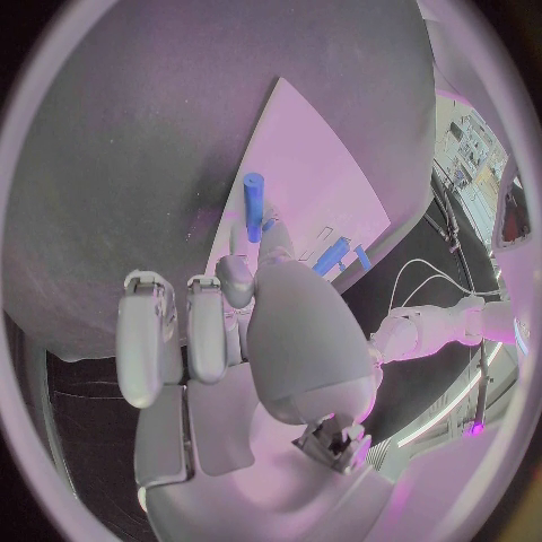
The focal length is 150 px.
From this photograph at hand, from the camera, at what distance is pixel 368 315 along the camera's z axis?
676mm

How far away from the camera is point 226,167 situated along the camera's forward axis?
0.093m

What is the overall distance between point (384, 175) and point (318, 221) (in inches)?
4.61

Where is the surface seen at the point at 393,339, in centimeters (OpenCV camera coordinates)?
(31.2, 13.5, 28.1)

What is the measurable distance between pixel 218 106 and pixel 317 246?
0.550ft

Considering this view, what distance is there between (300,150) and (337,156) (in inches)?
1.60

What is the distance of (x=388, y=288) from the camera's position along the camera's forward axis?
0.600m

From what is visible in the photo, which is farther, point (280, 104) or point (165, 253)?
point (165, 253)

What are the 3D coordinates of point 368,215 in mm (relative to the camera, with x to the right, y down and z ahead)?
(172, -74, 215)

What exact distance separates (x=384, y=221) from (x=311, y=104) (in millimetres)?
303

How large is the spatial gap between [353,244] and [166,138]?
1.032 feet

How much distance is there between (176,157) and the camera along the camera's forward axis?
73 mm

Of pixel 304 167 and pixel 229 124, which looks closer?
pixel 229 124

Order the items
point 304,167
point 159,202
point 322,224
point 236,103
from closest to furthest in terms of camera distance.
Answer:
point 236,103 < point 159,202 < point 304,167 < point 322,224

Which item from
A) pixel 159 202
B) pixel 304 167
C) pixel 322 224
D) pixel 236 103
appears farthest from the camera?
pixel 322 224

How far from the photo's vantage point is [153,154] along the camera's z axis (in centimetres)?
6.4

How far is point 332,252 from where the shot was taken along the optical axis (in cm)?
19.9

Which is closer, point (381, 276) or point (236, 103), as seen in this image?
point (236, 103)

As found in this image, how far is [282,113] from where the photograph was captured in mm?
76

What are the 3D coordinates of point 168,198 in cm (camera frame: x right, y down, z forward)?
(-6.8, -4.0, 8.9)

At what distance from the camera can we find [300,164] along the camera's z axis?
0.109 m

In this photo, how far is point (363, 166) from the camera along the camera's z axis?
0.437 ft

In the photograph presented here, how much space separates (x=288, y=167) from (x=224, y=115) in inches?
2.26
